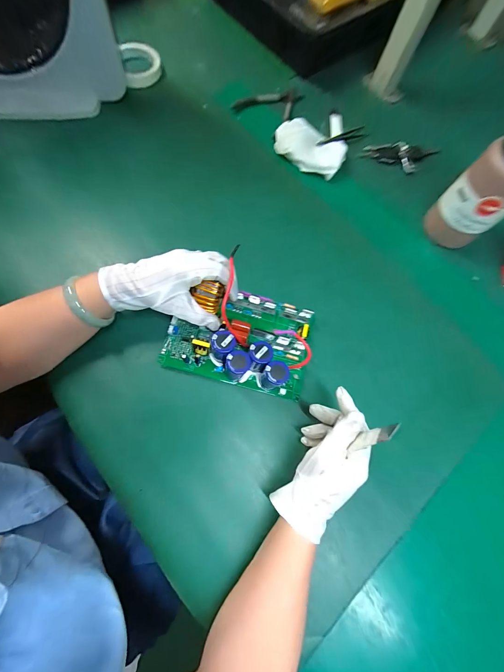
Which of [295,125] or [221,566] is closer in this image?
[221,566]

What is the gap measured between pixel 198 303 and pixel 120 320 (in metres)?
0.12

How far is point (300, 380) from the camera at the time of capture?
38.2 centimetres

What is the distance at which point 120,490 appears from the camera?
319mm

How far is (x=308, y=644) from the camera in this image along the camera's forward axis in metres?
0.29

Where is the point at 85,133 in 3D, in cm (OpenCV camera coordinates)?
(-30.7, -36.6, 50.1)

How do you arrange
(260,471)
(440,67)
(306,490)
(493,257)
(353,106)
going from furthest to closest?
1. (440,67)
2. (353,106)
3. (493,257)
4. (260,471)
5. (306,490)

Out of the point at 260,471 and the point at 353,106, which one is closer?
the point at 260,471

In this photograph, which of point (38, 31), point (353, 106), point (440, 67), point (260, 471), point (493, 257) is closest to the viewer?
point (260, 471)

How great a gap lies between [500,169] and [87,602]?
68.8 cm

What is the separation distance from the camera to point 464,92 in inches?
29.40

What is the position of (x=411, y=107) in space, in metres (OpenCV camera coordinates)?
(0.346, -0.497, 0.638)

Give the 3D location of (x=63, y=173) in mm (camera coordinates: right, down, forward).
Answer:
(-378, -320, 541)

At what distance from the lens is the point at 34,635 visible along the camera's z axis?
178mm

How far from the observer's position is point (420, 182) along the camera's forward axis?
0.55 m

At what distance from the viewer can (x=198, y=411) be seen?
357 millimetres

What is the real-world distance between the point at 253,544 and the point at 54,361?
1.094 feet

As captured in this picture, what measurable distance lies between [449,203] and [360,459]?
0.41 m

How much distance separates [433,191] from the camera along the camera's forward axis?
1.790ft

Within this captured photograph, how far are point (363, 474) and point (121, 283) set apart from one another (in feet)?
1.11

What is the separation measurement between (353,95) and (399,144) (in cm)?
15.9

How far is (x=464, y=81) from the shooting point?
2.404ft

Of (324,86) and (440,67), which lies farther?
(440,67)
